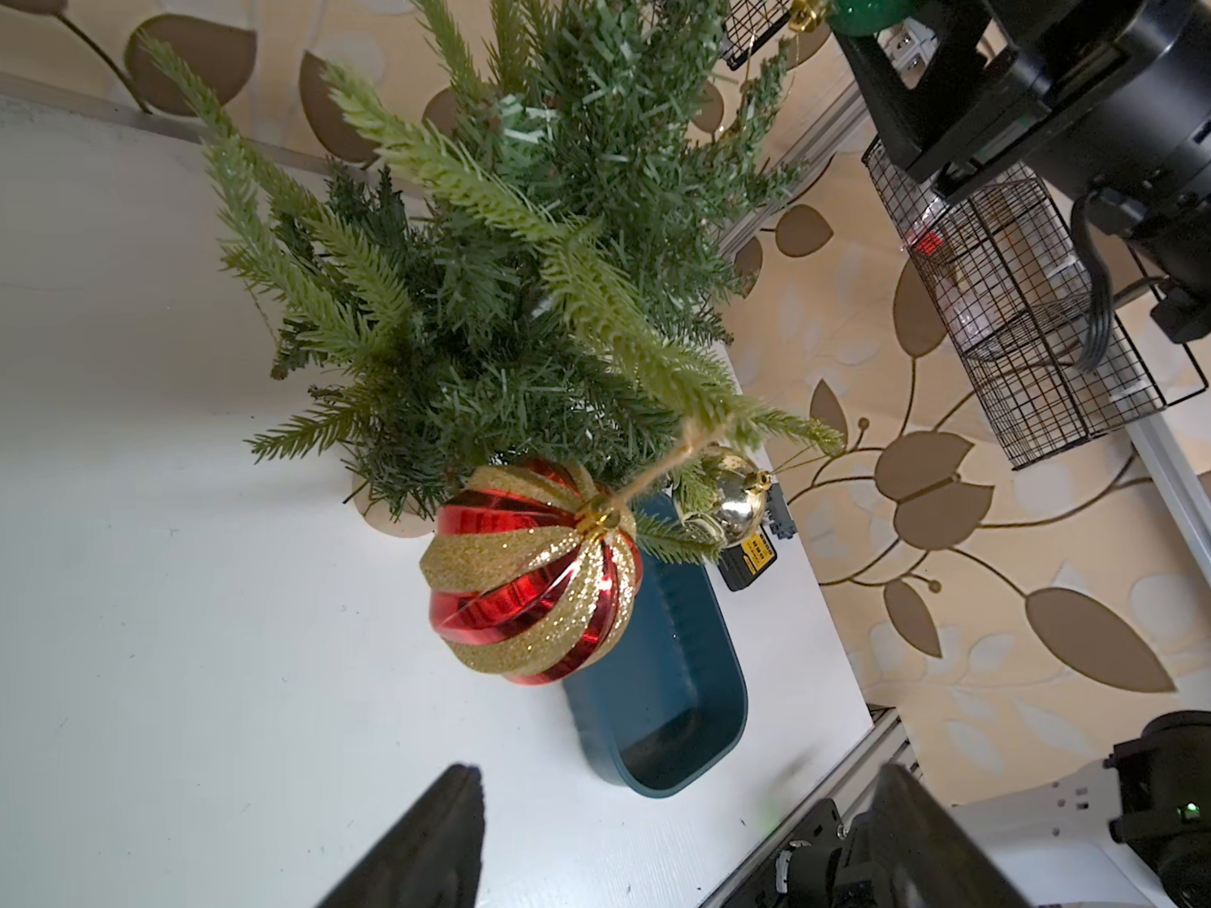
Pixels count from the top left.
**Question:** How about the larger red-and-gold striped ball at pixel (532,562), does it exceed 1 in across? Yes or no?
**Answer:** Yes.

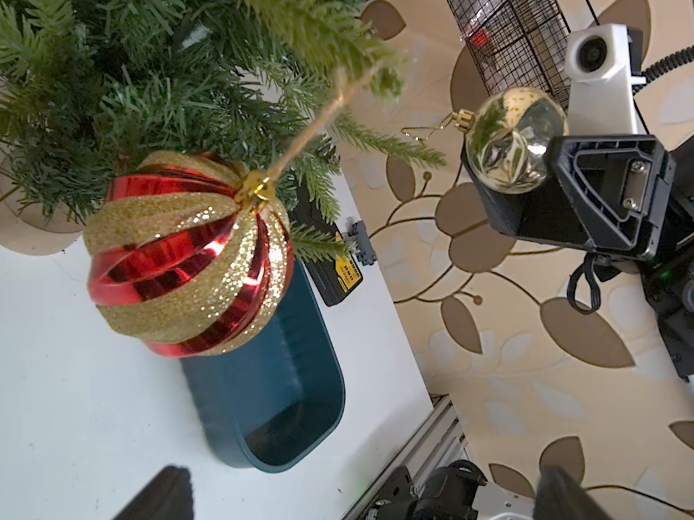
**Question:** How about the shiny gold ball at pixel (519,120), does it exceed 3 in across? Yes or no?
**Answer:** No.

